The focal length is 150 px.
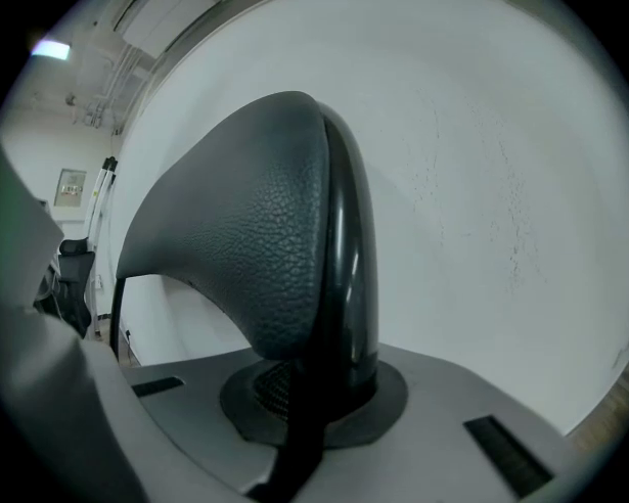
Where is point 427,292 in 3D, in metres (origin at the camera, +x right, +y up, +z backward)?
(0.093, -0.034, -0.109)

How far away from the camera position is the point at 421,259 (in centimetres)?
11.0

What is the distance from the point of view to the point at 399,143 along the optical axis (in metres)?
0.11

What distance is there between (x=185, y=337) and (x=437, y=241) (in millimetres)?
418

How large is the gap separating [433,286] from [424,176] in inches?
3.64

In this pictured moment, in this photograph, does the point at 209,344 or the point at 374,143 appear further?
the point at 209,344

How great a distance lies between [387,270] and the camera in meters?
0.12

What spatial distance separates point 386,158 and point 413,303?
0.12 meters

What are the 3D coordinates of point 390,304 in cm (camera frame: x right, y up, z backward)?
(6.4, -4.5, -11.9)

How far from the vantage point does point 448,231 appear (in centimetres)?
10.3

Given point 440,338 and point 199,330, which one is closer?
point 440,338

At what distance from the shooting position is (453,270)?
0.334ft

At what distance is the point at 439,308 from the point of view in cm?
10.6

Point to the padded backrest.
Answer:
(263, 228)

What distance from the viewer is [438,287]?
0.11m

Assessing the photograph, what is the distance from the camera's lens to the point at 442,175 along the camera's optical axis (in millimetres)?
101

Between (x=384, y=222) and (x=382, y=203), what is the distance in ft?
0.05
